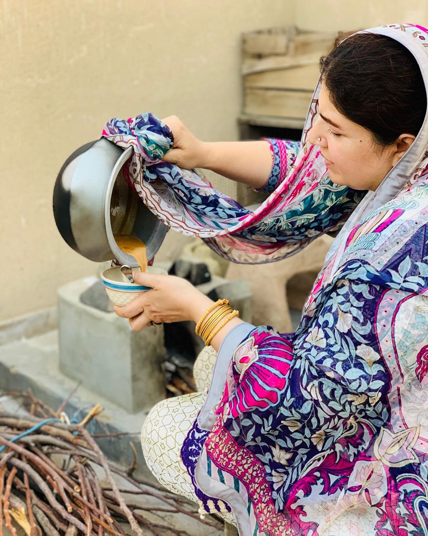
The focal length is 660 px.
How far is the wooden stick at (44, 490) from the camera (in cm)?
216.4
